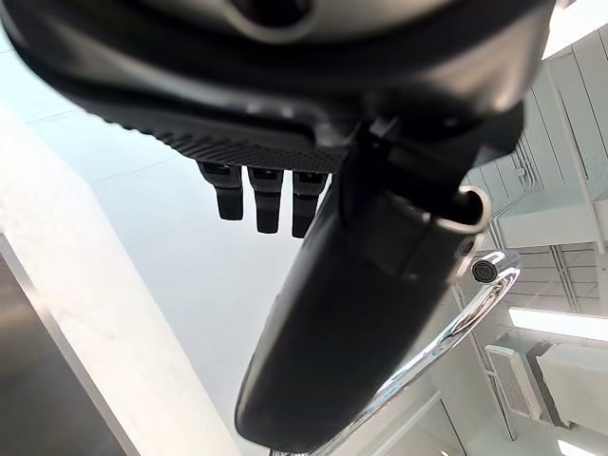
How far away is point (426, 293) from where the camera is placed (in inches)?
2.36

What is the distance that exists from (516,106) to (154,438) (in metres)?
0.505

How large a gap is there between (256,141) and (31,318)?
34.0 centimetres

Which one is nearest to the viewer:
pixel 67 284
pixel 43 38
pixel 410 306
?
pixel 43 38

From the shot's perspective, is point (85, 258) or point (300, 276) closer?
point (300, 276)

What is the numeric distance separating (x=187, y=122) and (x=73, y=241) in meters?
0.568

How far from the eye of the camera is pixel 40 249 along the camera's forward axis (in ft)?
1.153

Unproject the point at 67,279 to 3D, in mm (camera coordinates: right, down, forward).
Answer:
(-331, 54, 380)

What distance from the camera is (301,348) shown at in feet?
0.217

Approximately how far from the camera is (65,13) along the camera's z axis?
3.5cm

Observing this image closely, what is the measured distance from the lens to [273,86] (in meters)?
0.047

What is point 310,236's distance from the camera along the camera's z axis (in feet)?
0.211

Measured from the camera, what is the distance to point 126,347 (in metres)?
0.459

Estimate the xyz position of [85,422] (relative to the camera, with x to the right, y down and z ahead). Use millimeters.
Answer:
(-208, 164, 254)

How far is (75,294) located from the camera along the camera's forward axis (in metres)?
0.381

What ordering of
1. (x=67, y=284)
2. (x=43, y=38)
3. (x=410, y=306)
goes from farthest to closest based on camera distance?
1. (x=67, y=284)
2. (x=410, y=306)
3. (x=43, y=38)

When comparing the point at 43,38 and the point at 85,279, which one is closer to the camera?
the point at 43,38

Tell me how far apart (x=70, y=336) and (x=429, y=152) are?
1.341 feet

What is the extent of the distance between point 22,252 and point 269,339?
1.283 ft

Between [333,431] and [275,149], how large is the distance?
0.248 ft

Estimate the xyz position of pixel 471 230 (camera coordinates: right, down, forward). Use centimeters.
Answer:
(3.0, -0.2, 5.6)

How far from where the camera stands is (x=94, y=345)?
0.359m
